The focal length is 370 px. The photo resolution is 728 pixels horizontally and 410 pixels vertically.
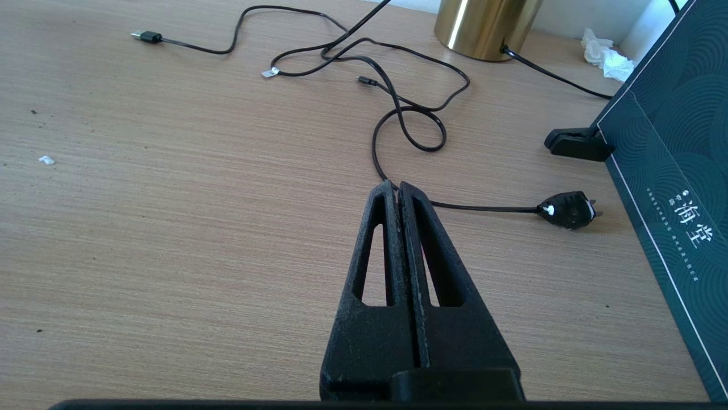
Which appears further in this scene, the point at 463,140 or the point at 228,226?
the point at 463,140

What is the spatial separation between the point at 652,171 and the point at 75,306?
44.7 cm

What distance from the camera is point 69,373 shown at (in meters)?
0.202

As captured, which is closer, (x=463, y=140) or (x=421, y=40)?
(x=463, y=140)

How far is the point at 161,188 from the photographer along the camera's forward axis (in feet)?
0.938

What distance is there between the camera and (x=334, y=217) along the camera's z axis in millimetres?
290

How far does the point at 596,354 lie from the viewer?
0.823 feet

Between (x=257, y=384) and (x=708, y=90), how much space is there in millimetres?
374

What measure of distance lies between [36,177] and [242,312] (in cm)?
19.6

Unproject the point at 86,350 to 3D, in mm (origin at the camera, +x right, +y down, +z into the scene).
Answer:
(-158, 84, 210)

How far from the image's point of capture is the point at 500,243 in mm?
297

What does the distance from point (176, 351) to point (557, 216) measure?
292 millimetres

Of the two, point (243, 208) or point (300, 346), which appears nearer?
point (300, 346)

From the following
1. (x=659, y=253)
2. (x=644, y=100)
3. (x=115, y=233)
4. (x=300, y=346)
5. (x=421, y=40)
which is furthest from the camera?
(x=421, y=40)

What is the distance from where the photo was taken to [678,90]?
301mm

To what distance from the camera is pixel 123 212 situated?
269mm

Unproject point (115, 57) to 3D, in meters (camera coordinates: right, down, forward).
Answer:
(-0.256, -0.150, 0.380)

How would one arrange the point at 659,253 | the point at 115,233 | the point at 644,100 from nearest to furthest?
the point at 115,233
the point at 659,253
the point at 644,100

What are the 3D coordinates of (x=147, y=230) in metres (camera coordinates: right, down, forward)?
(-0.154, 0.019, 0.262)

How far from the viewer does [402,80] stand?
419mm

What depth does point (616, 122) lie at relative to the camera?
0.373 m

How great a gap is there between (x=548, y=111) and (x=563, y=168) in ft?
0.296

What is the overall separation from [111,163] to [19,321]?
12.8cm
